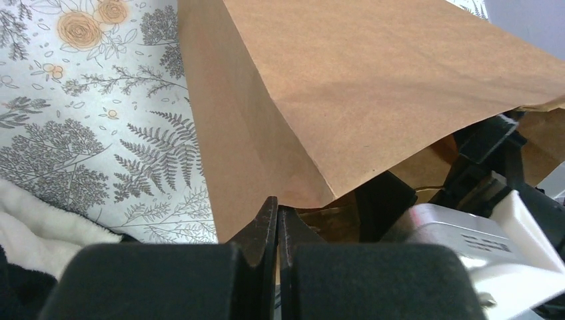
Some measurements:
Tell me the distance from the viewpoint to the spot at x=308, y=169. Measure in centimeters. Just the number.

11.5

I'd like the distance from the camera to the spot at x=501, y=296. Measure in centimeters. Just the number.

9.0

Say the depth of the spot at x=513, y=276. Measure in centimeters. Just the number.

9.1

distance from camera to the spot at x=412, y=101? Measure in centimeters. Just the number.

14.2

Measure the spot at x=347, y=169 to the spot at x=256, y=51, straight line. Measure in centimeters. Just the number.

9.1

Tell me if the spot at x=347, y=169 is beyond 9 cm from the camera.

yes

